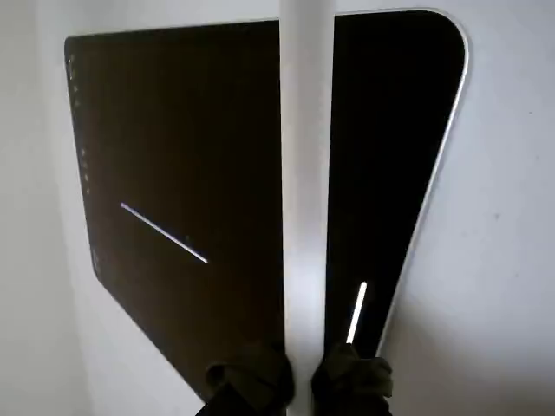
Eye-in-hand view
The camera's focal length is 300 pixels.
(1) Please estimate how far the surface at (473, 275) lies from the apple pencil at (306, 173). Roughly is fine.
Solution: About 47 mm apart.
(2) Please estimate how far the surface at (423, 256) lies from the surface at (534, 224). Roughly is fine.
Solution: About 24 mm apart.
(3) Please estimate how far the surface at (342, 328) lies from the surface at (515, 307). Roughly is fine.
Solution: About 45 mm apart.
